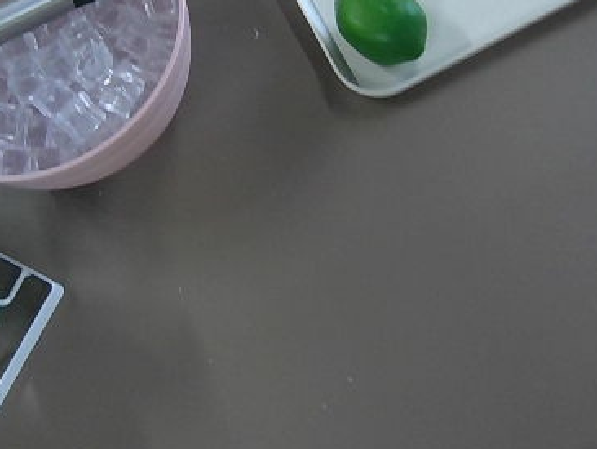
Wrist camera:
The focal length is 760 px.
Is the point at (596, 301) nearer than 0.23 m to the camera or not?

No.

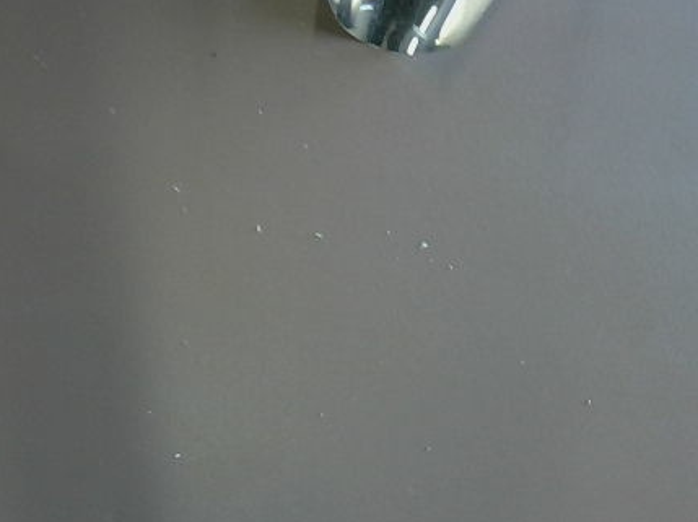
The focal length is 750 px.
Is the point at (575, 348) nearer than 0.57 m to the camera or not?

Yes.

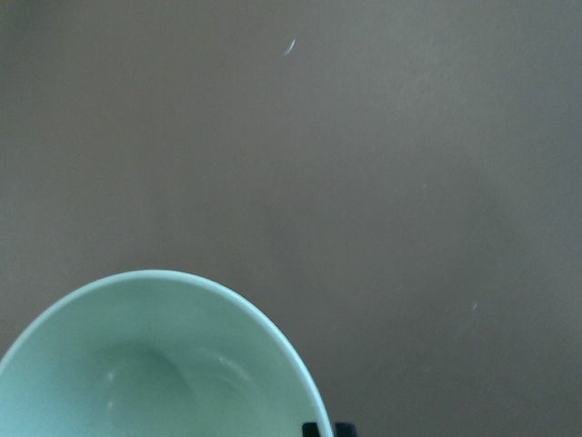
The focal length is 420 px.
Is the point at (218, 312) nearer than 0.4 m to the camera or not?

Yes.

